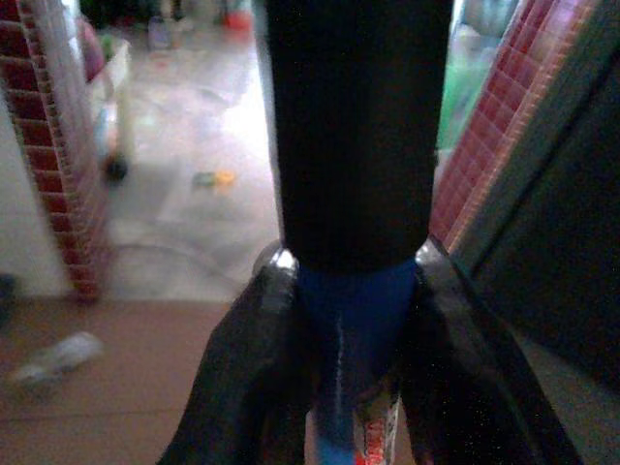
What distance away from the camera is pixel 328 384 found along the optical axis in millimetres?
77

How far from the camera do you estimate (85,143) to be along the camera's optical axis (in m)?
0.786

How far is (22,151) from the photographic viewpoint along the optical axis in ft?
2.080

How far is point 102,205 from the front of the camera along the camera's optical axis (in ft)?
3.032

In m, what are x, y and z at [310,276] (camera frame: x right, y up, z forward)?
(0.000, -0.008, 0.065)

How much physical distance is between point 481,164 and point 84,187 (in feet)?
2.791

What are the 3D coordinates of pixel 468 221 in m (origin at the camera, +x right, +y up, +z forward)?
(0.369, 0.014, 0.909)

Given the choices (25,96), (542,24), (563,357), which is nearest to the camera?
(25,96)

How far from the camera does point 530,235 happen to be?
87.6 centimetres

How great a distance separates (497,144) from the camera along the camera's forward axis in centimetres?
83.3

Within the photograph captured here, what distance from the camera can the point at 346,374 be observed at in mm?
74

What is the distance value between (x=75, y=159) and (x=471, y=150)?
843 millimetres

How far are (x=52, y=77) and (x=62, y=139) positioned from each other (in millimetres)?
103

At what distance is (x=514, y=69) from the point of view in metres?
0.816

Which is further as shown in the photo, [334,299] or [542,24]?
[542,24]

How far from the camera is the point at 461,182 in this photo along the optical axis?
0.951 meters

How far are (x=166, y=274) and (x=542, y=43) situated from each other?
3.291 ft

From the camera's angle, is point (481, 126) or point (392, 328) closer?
point (392, 328)

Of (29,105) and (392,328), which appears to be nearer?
(392,328)

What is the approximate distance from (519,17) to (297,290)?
991mm

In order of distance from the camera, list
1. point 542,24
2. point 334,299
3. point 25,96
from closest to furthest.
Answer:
point 334,299
point 25,96
point 542,24

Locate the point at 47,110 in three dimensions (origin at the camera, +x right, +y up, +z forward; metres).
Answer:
(-0.403, 0.180, 0.607)

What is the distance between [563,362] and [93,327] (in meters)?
1.117
